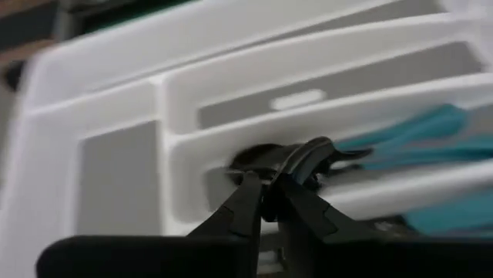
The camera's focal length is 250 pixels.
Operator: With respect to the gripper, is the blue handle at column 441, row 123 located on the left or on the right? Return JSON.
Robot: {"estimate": "right"}
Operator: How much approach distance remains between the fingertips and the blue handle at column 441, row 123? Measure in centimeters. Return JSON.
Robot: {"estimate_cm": 7.2}
